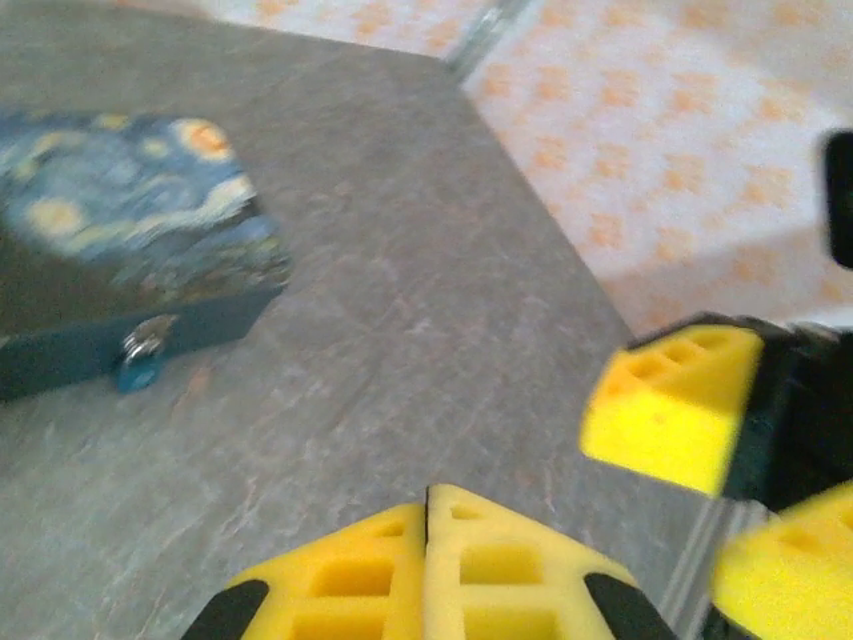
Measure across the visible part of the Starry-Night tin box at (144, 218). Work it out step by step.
Real span ≈ 15.9 cm
Edge pixels: (144, 116), (144, 386)
Span in the image = 386 - 116 = 270 px
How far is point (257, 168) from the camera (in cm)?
45.3
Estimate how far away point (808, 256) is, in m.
0.600
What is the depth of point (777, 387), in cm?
16.7
